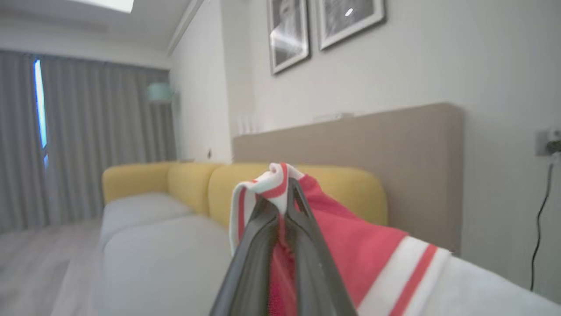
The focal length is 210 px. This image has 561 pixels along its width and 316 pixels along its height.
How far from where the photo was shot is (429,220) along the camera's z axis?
2.290ft

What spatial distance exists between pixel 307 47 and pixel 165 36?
82.87 inches

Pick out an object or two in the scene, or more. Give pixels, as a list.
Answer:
- garment (351,245)

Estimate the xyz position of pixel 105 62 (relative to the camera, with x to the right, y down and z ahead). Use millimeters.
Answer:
(-2287, -1372, 2700)

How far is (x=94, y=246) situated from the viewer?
1.881m

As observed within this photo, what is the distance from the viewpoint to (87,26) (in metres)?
2.195

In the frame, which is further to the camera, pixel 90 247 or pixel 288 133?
pixel 90 247

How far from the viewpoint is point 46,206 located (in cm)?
236.7

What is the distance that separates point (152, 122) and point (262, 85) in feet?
7.120

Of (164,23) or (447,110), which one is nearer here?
(447,110)

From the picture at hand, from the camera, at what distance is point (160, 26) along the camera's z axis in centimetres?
232.5

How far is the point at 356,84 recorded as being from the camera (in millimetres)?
1137

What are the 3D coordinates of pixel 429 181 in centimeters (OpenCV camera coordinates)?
(48.7, 4.7, 68.9)

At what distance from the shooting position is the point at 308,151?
1.079m

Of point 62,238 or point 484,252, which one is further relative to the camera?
point 62,238

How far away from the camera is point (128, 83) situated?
289.8 centimetres

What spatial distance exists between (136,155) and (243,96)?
2.095 meters

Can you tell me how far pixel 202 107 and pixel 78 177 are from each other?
194.5cm
